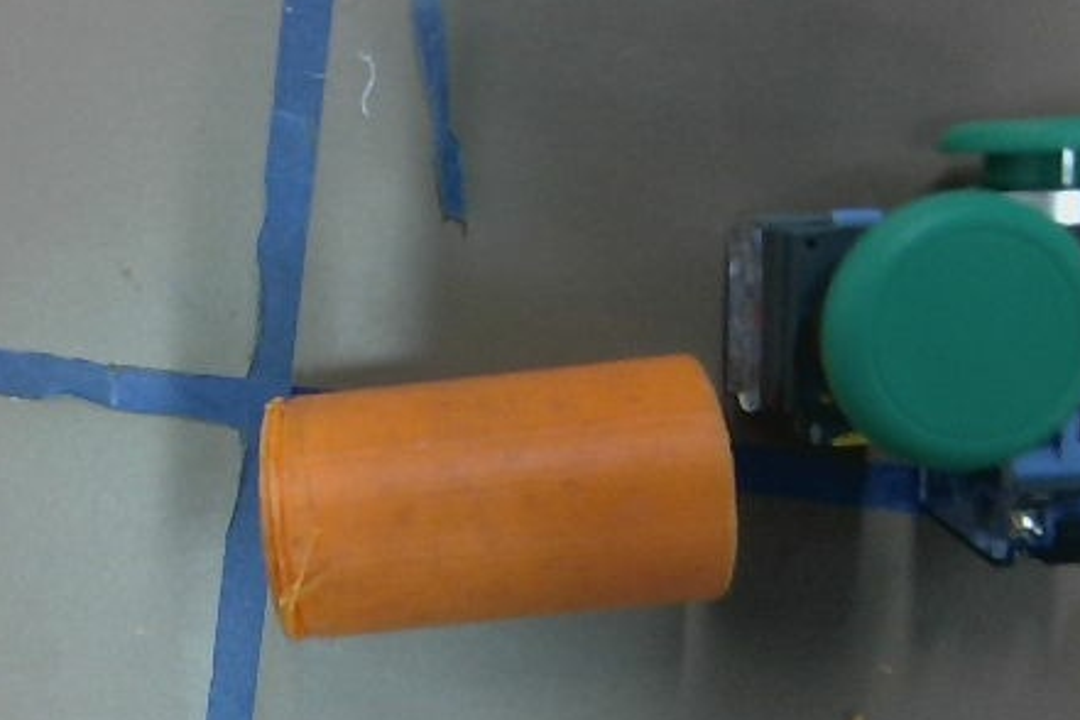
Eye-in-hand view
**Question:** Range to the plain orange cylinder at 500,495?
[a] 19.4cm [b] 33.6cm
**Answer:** [a]

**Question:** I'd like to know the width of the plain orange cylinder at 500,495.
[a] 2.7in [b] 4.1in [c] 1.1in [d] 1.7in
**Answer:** [d]

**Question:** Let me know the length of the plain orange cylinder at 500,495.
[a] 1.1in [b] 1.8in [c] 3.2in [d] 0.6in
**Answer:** [c]

